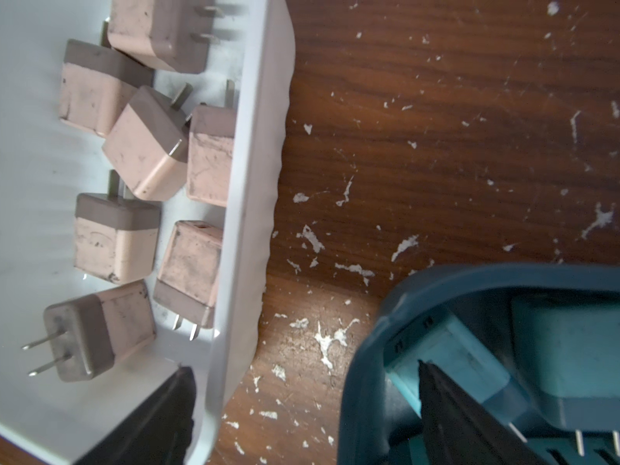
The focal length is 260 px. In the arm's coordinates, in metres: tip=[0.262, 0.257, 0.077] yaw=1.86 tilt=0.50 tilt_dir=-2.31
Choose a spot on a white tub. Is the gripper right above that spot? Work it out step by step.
White tub: pixel (16, 163)
Going straight down, the gripper lands at: (329, 323)
Gap right in the image ≈ -0.175 m
Gap up in the image ≈ 0.085 m
Image right, in the arm's axes = (cos(yaw), sin(yaw)) = (cos(1.86), sin(1.86)) = (-0.285, 0.958)
Image up, in the arm's axes = (-sin(yaw), cos(yaw)) = (-0.958, -0.285)
Move = gap right × image right + gap up × image up = -0.175 × (-0.285, 0.958) + 0.085 × (-0.958, -0.285) = (-0.032, -0.192) m
Target = tip + move = (0.262, 0.257) + (-0.032, -0.192) = (0.230, 0.065) m
Length of the move = √((-0.032)² + (-0.192)²) = 0.195 m
Lined up (within 0.02 m)? 0.195 ≥ 0.02, so no
